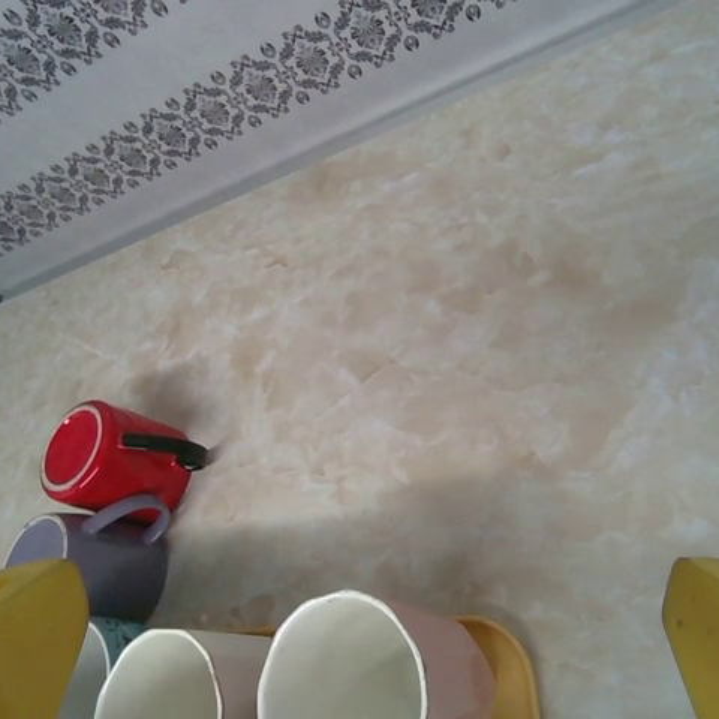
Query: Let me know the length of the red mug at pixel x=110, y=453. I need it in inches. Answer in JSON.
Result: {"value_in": 4.4}
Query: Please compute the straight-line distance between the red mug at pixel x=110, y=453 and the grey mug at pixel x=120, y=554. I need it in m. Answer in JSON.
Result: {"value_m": 0.076}
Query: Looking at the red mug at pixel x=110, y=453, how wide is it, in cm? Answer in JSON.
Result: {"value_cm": 7.1}
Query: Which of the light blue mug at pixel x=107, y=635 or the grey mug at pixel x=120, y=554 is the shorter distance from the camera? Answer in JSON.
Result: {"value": "light blue mug"}
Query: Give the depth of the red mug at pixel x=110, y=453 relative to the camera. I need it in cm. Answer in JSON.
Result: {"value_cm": 43.8}
